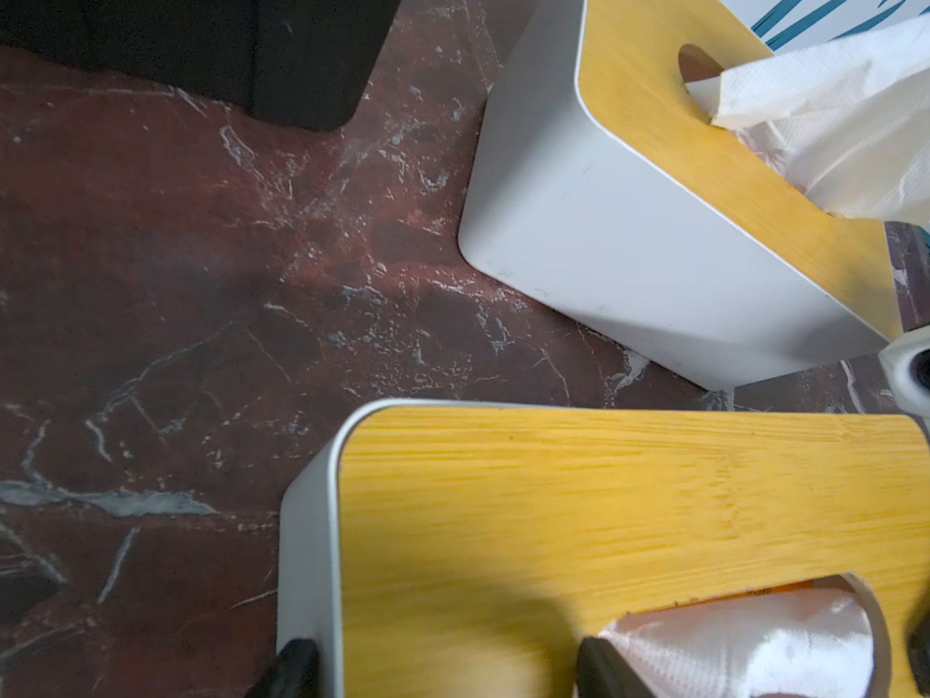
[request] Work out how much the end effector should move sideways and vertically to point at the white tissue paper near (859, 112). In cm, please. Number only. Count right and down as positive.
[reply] (16.1, -10.2)
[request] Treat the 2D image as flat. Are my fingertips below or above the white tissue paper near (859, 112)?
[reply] below
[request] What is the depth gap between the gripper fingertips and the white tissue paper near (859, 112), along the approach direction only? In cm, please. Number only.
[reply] 14.3
